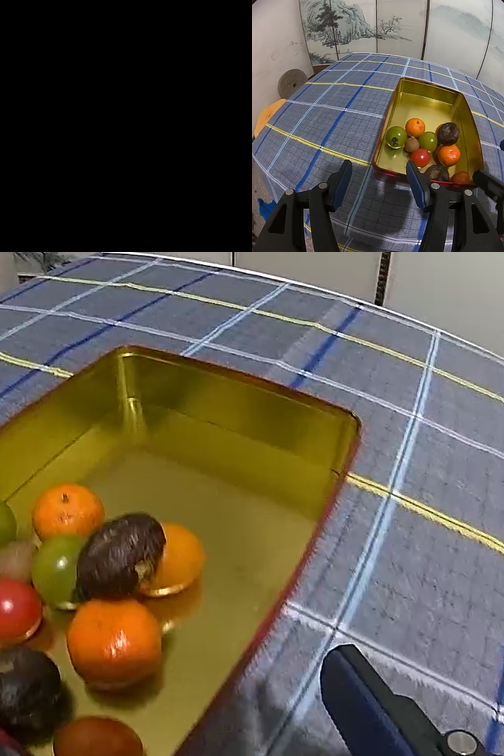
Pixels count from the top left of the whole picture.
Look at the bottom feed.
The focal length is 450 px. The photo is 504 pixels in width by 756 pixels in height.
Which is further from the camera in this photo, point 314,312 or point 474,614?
point 314,312

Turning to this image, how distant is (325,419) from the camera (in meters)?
0.264

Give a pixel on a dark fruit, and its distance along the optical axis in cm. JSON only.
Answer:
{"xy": [16, 690], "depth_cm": 14.2}

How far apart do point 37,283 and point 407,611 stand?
610mm

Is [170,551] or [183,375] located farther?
[183,375]

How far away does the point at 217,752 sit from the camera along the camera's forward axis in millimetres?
165

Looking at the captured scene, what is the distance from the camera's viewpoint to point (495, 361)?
18.69 inches

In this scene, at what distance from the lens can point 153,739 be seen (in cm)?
16.4

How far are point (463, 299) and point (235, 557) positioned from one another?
0.782 m

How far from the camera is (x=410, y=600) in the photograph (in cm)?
23.0

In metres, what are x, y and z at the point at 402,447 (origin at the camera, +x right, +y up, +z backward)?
(0.115, 0.042, -0.322)

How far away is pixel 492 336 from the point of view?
744 millimetres

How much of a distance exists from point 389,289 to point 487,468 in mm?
626

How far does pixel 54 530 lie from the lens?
0.205 meters

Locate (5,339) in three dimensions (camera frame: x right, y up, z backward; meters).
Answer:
(-0.254, 0.183, -0.400)

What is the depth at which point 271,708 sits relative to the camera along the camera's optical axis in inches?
7.18

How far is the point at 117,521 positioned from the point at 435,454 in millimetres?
250

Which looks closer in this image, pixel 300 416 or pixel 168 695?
pixel 168 695
